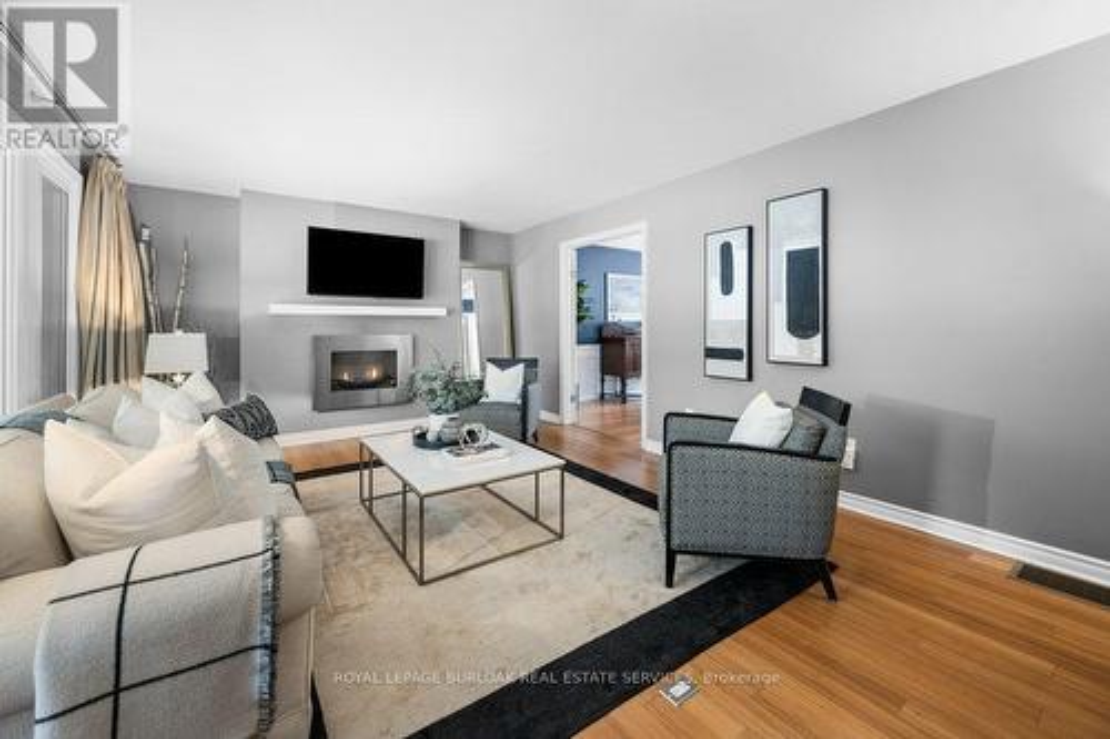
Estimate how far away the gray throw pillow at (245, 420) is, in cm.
281.8
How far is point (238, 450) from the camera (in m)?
1.476
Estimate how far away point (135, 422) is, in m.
1.766
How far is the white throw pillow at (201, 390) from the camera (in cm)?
279.7
